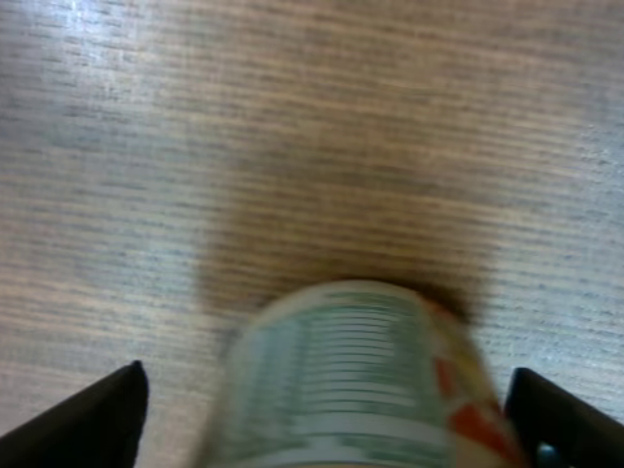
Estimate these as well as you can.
Which is farther out, the point at (164, 226) or the point at (300, 395)?
[a] the point at (300, 395) [b] the point at (164, 226)
Answer:
[b]
Estimate depth: the point at (467, 81).
[a] 0.081 m [b] 0.044 m
Answer:
[a]
depth of the point at (541, 35)
[a] 0.076 m [b] 0.159 m
Answer:
[a]
0.08 m — is the point at (65, 224) closer than that to the camera?
[a] Yes [b] No
Answer:
[b]
how far away is the point at (440, 251) from the camera in this shot
[a] 0.196 m [b] 0.097 m [c] 0.138 m [d] 0.068 m
Answer:
[b]
Camera-to-point at (154, 428) range?
[a] 0.135 m [b] 0.264 m [c] 1.011 m [d] 0.516 m
Answer:
[a]
